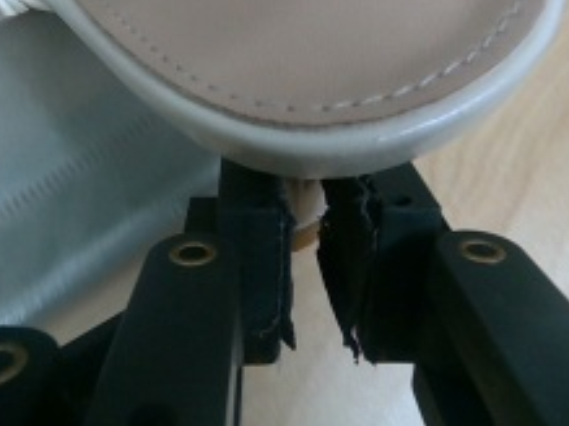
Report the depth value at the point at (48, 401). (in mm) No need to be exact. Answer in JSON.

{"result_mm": 60}

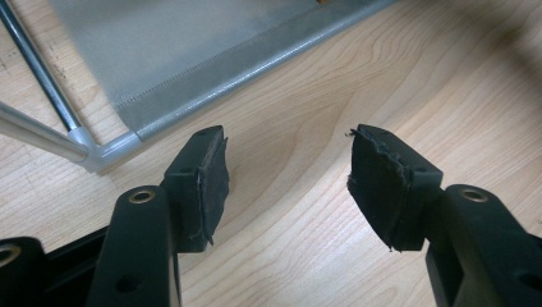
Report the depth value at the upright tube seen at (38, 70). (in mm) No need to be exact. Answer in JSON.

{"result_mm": 173}

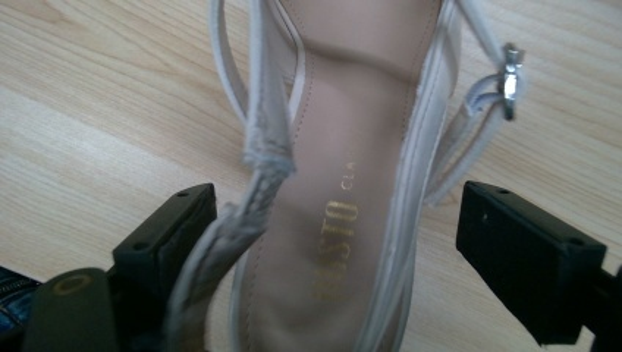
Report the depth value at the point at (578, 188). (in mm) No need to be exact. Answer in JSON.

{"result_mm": 149}

